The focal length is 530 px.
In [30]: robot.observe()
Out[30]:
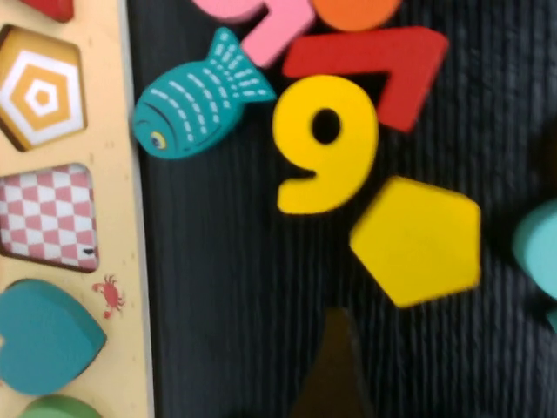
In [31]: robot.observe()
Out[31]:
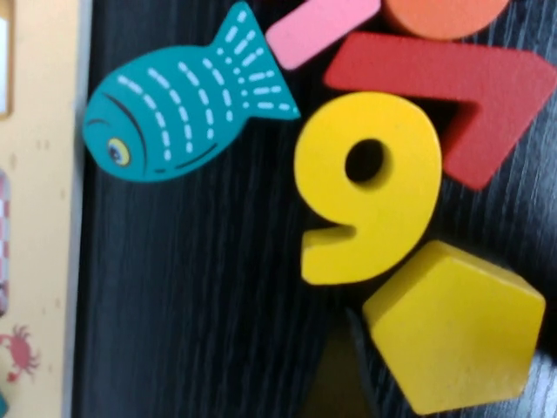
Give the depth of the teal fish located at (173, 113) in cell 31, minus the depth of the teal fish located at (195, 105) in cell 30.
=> -4.7 cm.
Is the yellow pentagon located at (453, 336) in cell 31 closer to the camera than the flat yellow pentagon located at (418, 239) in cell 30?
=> Yes.
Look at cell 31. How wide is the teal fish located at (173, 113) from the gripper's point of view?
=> Roughly 2.2 cm.
